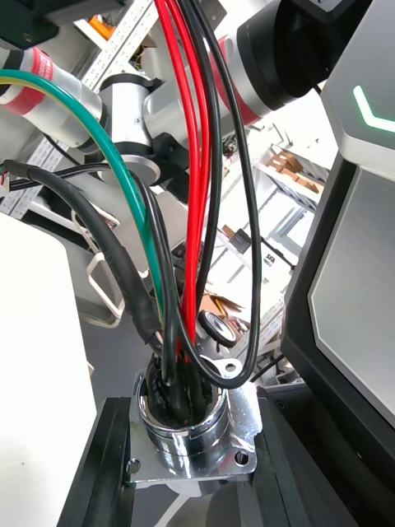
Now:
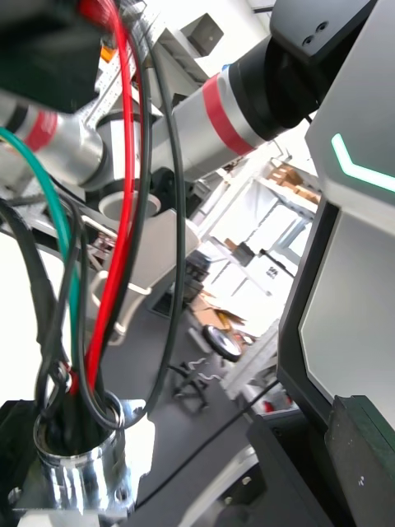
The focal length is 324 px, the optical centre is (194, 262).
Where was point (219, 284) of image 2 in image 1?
[215, 271]
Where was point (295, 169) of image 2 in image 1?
[295, 156]
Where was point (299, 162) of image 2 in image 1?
[300, 149]
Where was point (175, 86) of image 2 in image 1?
hidden
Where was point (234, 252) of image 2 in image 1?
[231, 239]
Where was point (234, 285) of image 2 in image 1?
[230, 272]
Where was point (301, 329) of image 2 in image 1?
[311, 296]
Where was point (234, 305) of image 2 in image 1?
[231, 293]
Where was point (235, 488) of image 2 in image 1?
hidden
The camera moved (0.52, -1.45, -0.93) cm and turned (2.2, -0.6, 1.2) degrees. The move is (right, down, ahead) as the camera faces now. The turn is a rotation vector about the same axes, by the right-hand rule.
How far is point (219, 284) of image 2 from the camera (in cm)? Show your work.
In image 1: (215, 271)
Lens distortion: small
Corrected for the turn = (215, 271) rotated by (-2.2, 0.6, -1.2) degrees = (219, 283)
Parallax in y = 283 − 284 = -1 px, too small to triangulate
Estimated depth ≈ 351.7 cm
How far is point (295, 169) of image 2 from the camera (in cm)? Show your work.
In image 1: (295, 156)
Lens distortion: small
Corrected for the turn = (295, 156) rotated by (-2.2, 0.6, -1.2) degrees = (295, 167)
Parallax in y = 167 − 169 = -2 px, too small to triangulate
Estimated depth ≈ 343.8 cm
